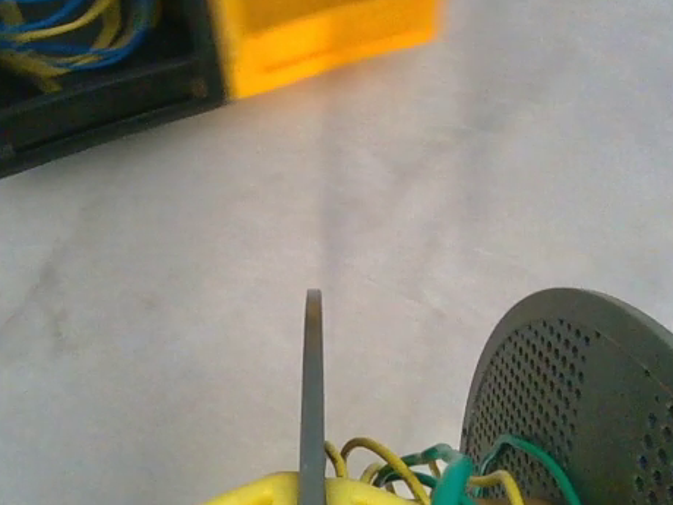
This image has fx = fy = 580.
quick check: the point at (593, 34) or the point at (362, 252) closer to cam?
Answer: The point at (362, 252)
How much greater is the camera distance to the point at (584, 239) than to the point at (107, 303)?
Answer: Approx. 73 mm
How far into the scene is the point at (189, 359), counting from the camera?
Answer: Approx. 277 mm
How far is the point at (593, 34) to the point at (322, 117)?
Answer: Approx. 194 mm
